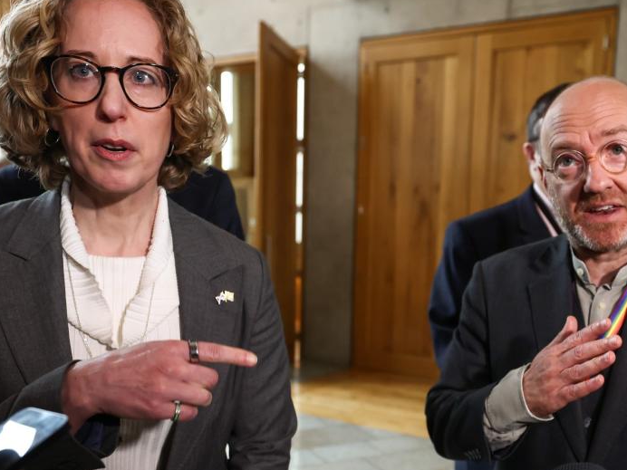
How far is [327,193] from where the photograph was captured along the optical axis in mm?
5315

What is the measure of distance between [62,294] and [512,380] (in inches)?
38.3

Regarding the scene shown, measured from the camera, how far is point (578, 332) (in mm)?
1129

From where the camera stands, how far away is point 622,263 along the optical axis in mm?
1432

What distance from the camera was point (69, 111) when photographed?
1.08 m

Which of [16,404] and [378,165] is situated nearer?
[16,404]

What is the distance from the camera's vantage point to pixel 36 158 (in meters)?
1.24

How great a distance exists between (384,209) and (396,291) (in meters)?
0.77

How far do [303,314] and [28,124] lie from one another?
4.54 meters

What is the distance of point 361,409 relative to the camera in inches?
167

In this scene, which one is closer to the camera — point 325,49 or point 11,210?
point 11,210

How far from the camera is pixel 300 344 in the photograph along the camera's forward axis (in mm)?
5569

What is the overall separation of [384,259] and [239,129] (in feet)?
10.4

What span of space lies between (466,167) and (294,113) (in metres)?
1.68

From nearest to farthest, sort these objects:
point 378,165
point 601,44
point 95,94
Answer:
1. point 95,94
2. point 601,44
3. point 378,165

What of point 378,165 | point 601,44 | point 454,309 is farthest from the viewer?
point 378,165

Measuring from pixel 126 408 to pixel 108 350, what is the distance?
0.28 meters

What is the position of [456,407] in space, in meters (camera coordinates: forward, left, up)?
(1.40, -0.37, -0.44)

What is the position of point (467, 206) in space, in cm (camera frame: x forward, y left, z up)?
(472, -134, 24)

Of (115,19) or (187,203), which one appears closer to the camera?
(115,19)

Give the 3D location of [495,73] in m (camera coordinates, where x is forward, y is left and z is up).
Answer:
(4.55, -1.52, 1.35)

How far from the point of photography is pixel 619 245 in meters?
1.38

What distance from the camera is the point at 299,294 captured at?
556 centimetres
